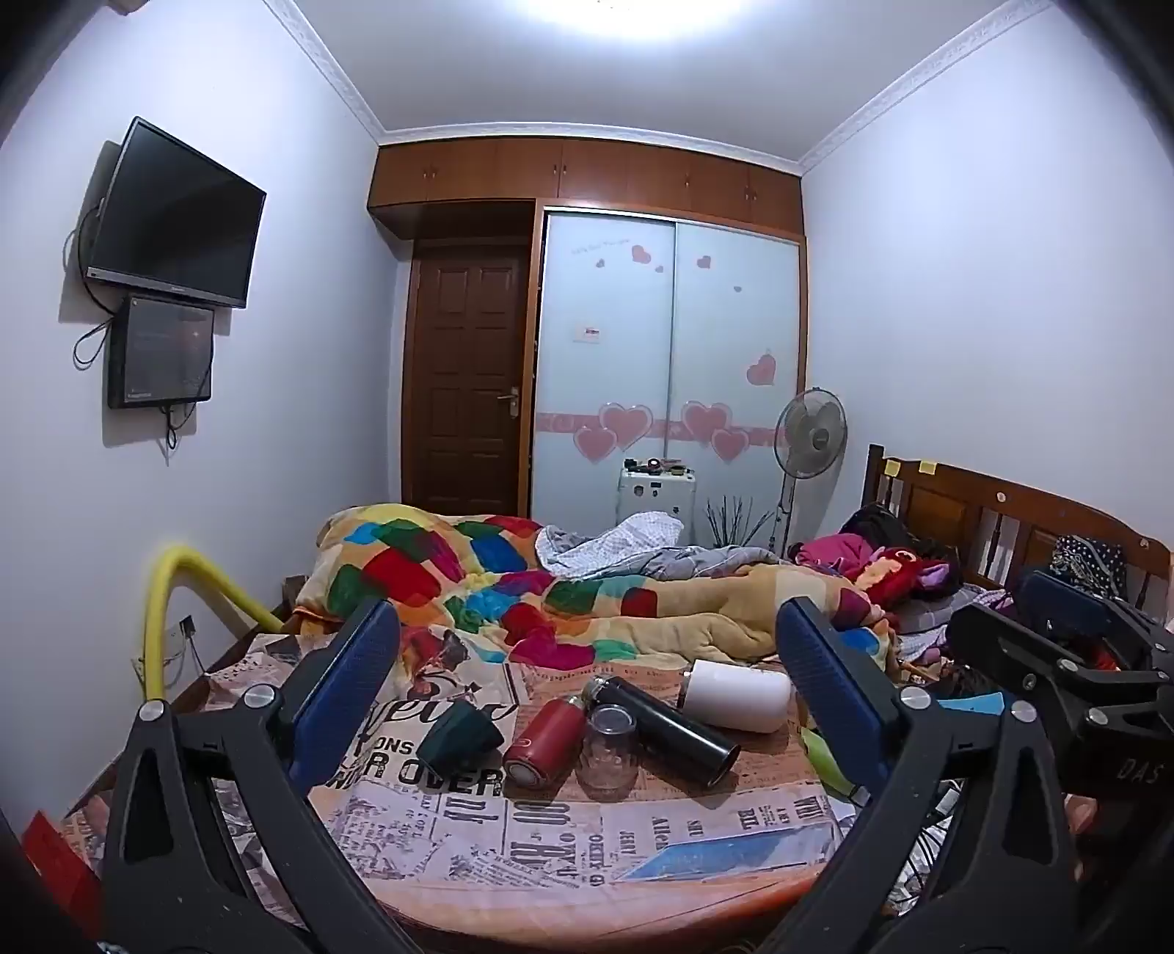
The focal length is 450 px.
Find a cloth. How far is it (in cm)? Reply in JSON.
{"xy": [569, 555], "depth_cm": 126.8}
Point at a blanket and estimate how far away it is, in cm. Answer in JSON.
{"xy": [470, 577], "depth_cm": 111.4}
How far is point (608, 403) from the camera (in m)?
2.376
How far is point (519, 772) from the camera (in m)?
0.400
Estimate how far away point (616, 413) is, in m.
2.384
